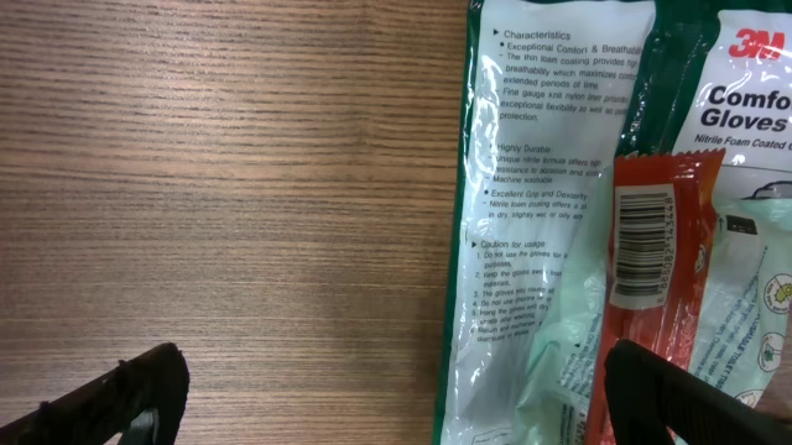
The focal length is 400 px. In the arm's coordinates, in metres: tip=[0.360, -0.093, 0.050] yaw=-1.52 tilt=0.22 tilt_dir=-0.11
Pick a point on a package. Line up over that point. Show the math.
Package: pixel (710, 103)
Spot straight below the gripper: (390, 274)
Offset right in the picture ≈ 0.101 m
Offset up in the picture ≈ 0.064 m
Picture right, in the arm's axes = (cos(yaw), sin(yaw)) = (cos(-1.52), sin(-1.52)) = (0.051, -0.999)
Picture up, in the arm's axes = (-sin(yaw), cos(yaw)) = (0.999, 0.051)
Move = offset right × picture right + offset up × picture up = 0.101 × (0.051, -0.999) + 0.064 × (0.999, 0.051) = (0.069, -0.098) m
Goal = tip + move = (0.360, -0.093) + (0.069, -0.098) = (0.429, -0.191) m
Length of the move = √(0.069² + (-0.098)²) = 0.120 m
Already lined up (within 0.02 m)? 0.120 ≥ 0.02, so no
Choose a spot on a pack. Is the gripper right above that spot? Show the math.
Pack: pixel (553, 50)
Spot straight below the gripper: (390, 274)
Offset right in the picture ≈ 0.050 m
Offset up in the picture ≈ 0.079 m
Picture right, in the arm's axes = (cos(yaw), sin(yaw)) = (cos(-1.52), sin(-1.52)) = (0.051, -0.999)
Picture up, in the arm's axes = (-sin(yaw), cos(yaw)) = (0.999, 0.051)
Move = offset right × picture right + offset up × picture up = 0.050 × (0.051, -0.999) + 0.079 × (0.999, 0.051) = (0.081, -0.046) m
Goal = tip + move = (0.360, -0.093) + (0.081, -0.046) = (0.441, -0.139) m
Length of the move = √(0.081² + (-0.046)²) = 0.093 m
Lined up (within 0.02 m)? 0.093 ≥ 0.02, so no
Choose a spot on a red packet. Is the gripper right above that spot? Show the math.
Red packet: pixel (663, 184)
Spot straight below the gripper: (390, 274)
Offset right in the picture ≈ 0.066 m
Offset up in the picture ≈ 0.042 m
Picture right, in the arm's axes = (cos(yaw), sin(yaw)) = (cos(-1.52), sin(-1.52)) = (0.051, -0.999)
Picture up, in the arm's axes = (-sin(yaw), cos(yaw)) = (0.999, 0.051)
Move = offset right × picture right + offset up × picture up = 0.066 × (0.051, -0.999) + 0.042 × (0.999, 0.051) = (0.045, -0.064) m
Goal = tip + move = (0.360, -0.093) + (0.045, -0.064) = (0.405, -0.157) m
Length of the move = √(0.045² + (-0.064)²) = 0.078 m
Lined up (within 0.02 m)? 0.078 ≥ 0.02, so no
